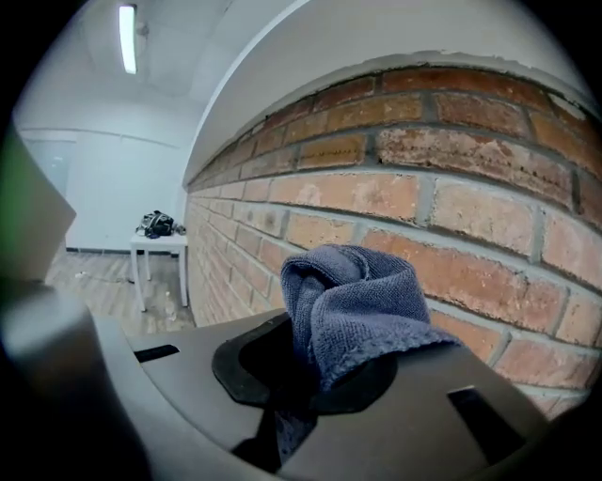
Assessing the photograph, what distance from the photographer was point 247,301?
30.0 centimetres

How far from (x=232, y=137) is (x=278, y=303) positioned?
1.692ft

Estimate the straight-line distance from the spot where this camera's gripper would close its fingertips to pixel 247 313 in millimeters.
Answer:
264

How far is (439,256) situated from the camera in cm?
9.8

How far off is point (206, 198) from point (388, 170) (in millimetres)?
875

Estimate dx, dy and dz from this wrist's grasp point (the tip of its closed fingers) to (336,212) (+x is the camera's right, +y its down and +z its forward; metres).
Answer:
(0.041, -0.085, 0.062)

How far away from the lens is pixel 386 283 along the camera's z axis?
0.239 feet

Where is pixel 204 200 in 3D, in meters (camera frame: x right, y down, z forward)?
(-0.610, -0.227, 0.722)

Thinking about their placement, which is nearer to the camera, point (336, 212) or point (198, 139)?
point (336, 212)

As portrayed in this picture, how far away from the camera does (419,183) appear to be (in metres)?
0.110

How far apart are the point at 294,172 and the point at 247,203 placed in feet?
0.525

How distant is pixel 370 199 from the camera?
142 millimetres

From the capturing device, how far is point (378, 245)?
13.5cm

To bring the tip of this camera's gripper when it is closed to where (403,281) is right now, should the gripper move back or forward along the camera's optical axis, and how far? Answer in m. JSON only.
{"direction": "back", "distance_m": 0.035}

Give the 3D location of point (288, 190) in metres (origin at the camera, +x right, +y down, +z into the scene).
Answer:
(-0.032, -0.081, 0.228)

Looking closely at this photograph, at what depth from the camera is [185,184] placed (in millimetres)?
1858

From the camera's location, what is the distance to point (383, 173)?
5.21 inches

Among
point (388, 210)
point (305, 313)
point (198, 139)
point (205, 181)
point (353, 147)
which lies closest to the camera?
point (305, 313)

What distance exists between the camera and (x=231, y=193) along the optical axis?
402 mm

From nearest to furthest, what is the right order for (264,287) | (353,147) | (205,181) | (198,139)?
1. (353,147)
2. (264,287)
3. (198,139)
4. (205,181)

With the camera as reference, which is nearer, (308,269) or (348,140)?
(308,269)

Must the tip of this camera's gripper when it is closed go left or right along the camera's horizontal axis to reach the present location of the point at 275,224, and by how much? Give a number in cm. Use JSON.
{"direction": "left", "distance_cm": 5.0}

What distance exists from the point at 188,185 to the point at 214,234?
2.580 metres

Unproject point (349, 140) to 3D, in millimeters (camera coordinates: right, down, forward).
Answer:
(53, -126, 158)

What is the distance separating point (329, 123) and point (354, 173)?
100mm

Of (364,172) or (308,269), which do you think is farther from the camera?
(364,172)

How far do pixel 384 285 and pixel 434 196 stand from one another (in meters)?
0.100
